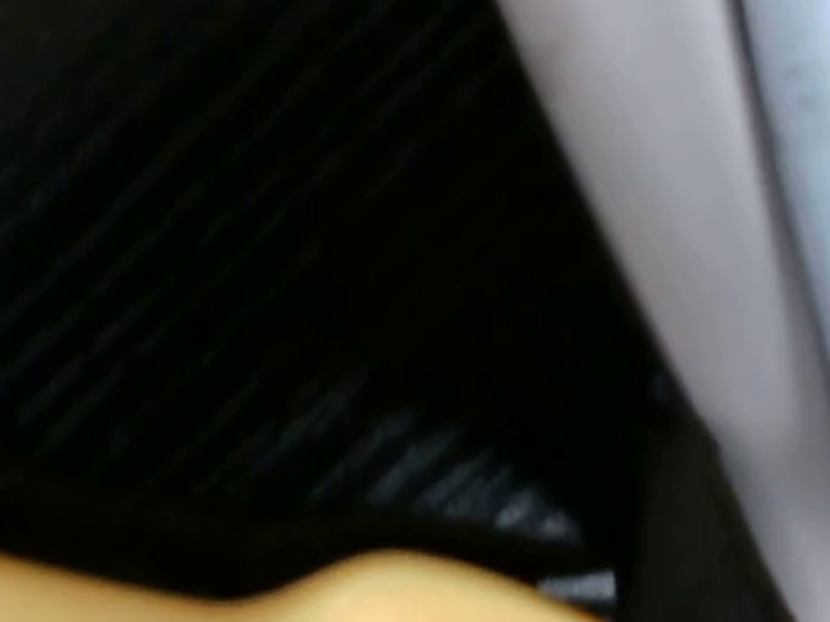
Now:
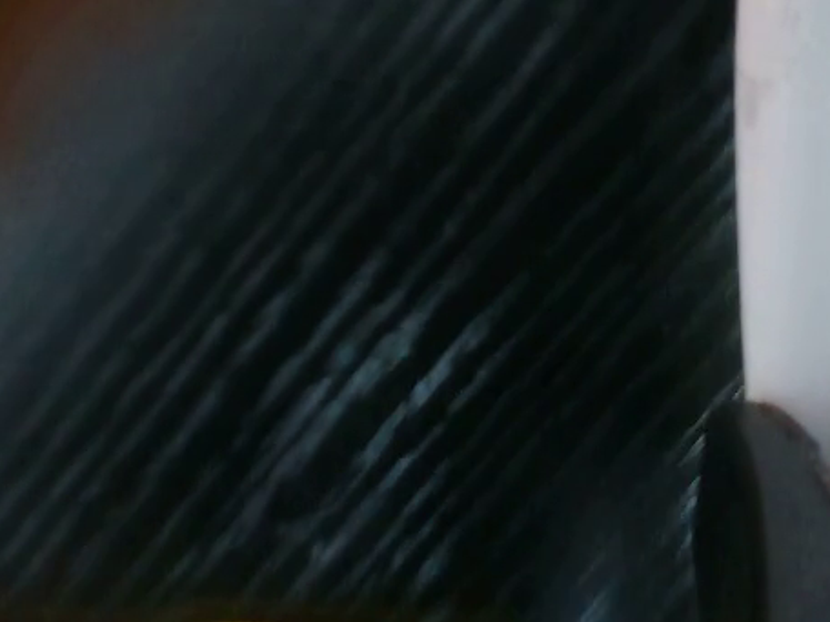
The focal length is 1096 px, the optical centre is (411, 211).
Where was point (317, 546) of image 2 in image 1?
[407, 445]
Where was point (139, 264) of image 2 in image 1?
[241, 72]
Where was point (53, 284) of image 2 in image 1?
[128, 81]
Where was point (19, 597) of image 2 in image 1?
[28, 463]
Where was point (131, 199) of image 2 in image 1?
out of view
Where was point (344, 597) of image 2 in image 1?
[430, 508]
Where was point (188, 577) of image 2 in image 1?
[245, 463]
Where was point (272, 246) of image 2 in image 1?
[412, 74]
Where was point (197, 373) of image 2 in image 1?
[294, 219]
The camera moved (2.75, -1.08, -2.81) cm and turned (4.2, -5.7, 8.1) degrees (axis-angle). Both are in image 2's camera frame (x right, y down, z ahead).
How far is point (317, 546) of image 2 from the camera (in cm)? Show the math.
Same point in image 1: (407, 445)
Lens distortion: small
Without the rotation = (407, 445) rotated by (-4.2, 5.7, -8.1) degrees = (557, 522)
Shift in x = 557 - 317 = 240 px
Pixels from centre = 557 - 411 = 146 px
Depth = (focal length · move right - pixels from centre · move ahead) / shift = (1096 · 2.75 - 146 · (-2.81)) / 240 = (3014 - (-410.26)) / 240 = 3424.26 / 240 = 14.3 cm
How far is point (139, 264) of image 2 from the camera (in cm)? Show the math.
Same point in image 1: (241, 72)
Lens distortion: small
Without the rotation = (241, 72) rotated by (-4.2, 5.7, -8.1) degrees = (340, 171)
Shift in x = 340 - 139 = 201 px
Pixels from centre = 340 - 411 = -71 px
Depth = (focal length · move right - pixels from centre · move ahead) / shift = (1096 · 2.75 - (-71) · (-2.81)) / 201 = (3014 - 199.51) / 201 = 2814.49 / 201 = 14.0 cm
